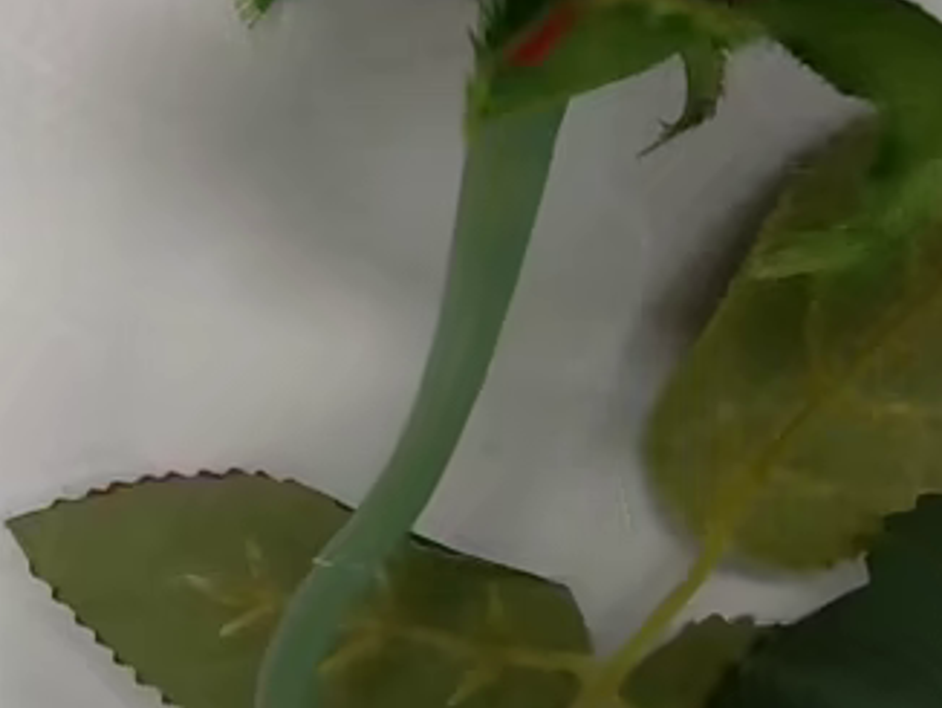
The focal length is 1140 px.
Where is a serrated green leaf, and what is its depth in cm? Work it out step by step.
Position in the image: (790, 423)
Edges: (826, 148), (826, 564)
Span in the image = 564 - 148 = 416 px
True span: about 4.6 cm
Depth = focal length * true span / span in the image = 1140 * 4.6 / 416 = 12.6 cm
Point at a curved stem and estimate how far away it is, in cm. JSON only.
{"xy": [501, 180], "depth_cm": 12.2}
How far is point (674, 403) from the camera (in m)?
0.124
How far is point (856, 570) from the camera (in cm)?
12.7
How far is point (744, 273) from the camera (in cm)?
12.2
